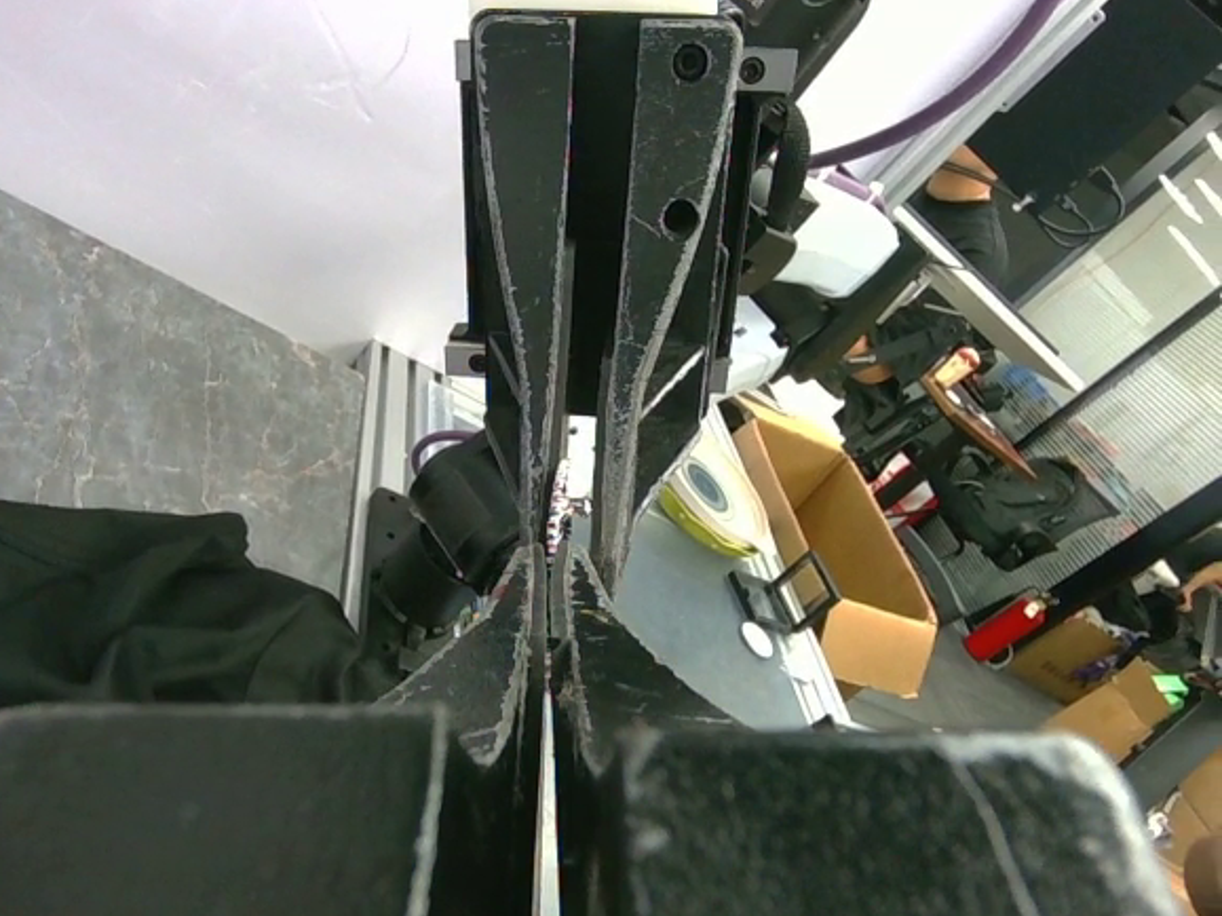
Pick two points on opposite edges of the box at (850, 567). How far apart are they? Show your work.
True size ≈ 45.0 cm
Edges: (784, 416), (906, 695)
Apparent size = √((906 - 784)² + (695 - 416)²) = 305 px
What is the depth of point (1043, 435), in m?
3.921
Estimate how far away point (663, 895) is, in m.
0.030
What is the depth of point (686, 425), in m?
0.214
